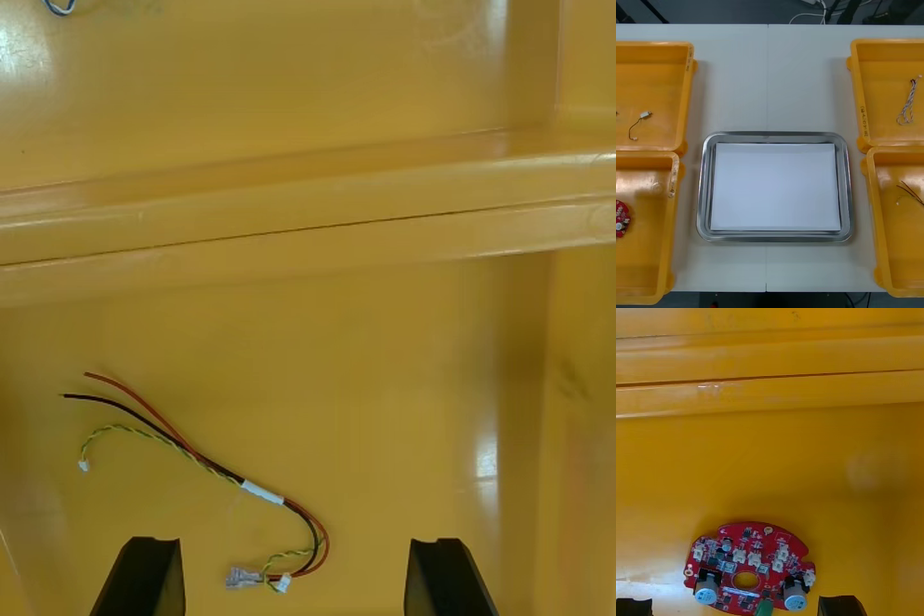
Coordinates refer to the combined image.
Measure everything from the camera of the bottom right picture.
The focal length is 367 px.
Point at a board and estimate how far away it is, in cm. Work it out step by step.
Position in the image: (747, 579)
Endpoints: (684, 568), (814, 568)
Size in the image = 814 - 684 = 130 px
Physical size ≈ 9.3 cm
Depth = focal length × physical size / size in the image = 367 × 9.3 / 130 = 26.3 cm
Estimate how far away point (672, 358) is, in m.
0.165
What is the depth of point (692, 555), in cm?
25.5
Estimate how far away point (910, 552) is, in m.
0.274
